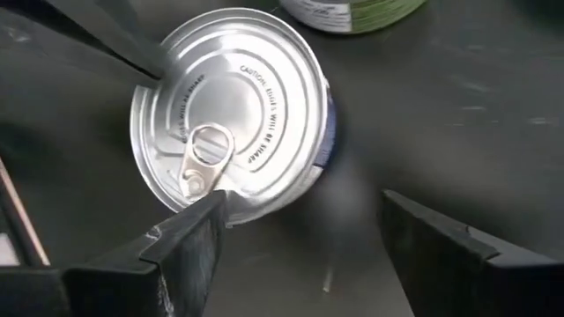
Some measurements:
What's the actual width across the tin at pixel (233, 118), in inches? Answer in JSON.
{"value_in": 3.4}

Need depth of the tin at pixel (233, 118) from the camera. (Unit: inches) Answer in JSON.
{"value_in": 4.5}

